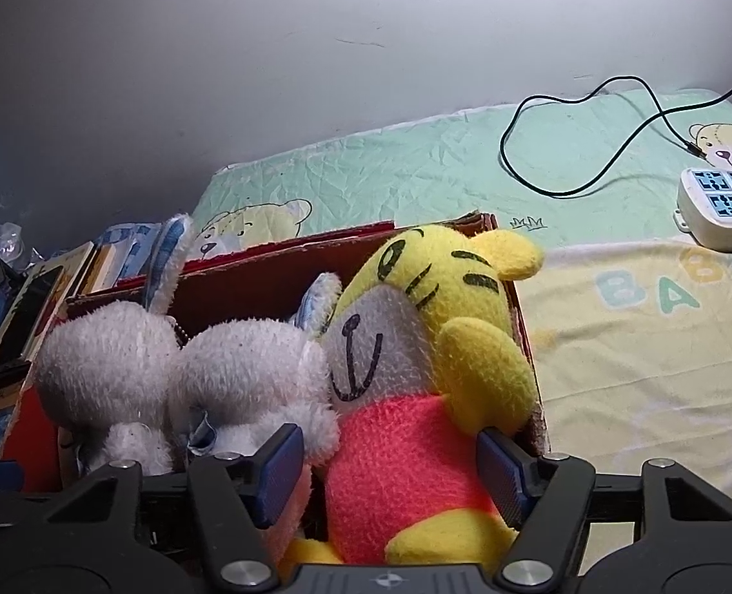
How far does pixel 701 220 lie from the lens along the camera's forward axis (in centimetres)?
33.6

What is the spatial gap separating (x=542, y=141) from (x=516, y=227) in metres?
0.161

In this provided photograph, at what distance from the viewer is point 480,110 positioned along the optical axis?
1.947ft

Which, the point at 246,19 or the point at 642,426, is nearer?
the point at 642,426

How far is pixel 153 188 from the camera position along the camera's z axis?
2.259 feet

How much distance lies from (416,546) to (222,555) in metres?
0.078

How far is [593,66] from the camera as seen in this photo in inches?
21.33

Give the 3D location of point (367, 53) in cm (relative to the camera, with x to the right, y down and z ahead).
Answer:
(-0.1, -30.8, 55.4)

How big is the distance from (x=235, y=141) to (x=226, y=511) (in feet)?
2.120

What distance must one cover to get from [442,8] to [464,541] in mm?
577

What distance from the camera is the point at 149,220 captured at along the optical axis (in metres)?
0.727

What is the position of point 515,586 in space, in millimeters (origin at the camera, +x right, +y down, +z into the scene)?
(19, 38, 52)

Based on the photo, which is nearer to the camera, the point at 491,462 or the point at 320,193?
the point at 491,462

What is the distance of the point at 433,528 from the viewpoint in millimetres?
128

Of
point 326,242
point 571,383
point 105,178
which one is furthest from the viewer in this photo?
point 105,178

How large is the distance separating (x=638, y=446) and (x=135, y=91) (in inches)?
27.70

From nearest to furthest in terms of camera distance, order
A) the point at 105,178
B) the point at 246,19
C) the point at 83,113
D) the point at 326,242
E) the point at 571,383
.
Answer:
1. the point at 326,242
2. the point at 571,383
3. the point at 246,19
4. the point at 83,113
5. the point at 105,178

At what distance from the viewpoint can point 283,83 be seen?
582 mm

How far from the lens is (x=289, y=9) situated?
512mm

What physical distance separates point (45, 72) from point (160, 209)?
0.987 ft

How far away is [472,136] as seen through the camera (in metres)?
0.552

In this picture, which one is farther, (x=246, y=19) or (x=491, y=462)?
(x=246, y=19)

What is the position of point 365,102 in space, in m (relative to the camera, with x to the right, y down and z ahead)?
(-0.003, -0.258, 0.603)
